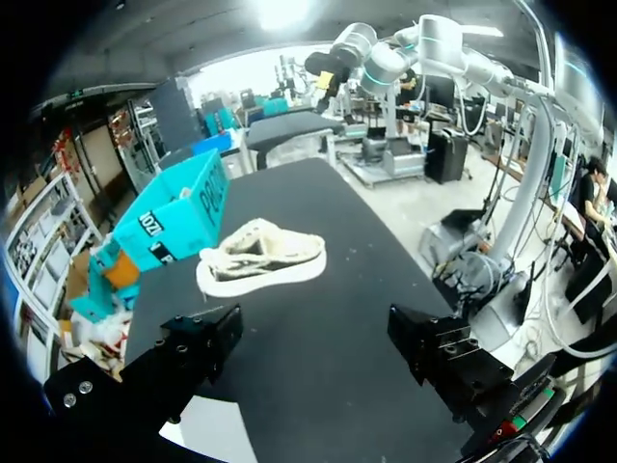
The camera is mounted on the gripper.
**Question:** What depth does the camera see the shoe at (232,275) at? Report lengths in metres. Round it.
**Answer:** 0.34 m.

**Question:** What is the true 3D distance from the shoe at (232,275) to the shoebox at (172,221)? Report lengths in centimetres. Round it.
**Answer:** roughly 22 cm

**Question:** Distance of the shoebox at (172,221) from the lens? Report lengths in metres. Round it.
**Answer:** 0.39 m.

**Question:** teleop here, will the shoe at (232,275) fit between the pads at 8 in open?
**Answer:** Yes

